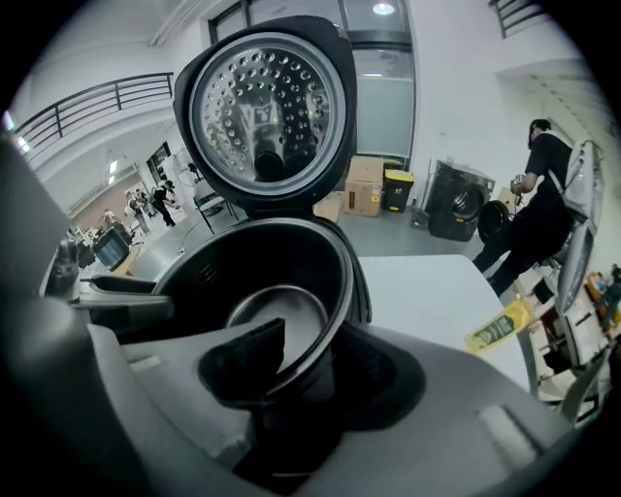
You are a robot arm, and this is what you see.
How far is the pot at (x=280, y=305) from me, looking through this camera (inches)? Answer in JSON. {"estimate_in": 7}
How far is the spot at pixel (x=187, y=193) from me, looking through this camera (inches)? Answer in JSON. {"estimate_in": 117}
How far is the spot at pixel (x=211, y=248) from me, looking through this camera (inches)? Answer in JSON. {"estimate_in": 6}
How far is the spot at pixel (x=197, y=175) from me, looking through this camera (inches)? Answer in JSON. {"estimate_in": 87}
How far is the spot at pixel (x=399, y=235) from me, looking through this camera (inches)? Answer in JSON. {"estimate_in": 63}
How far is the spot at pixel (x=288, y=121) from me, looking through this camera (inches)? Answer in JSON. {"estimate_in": 6}
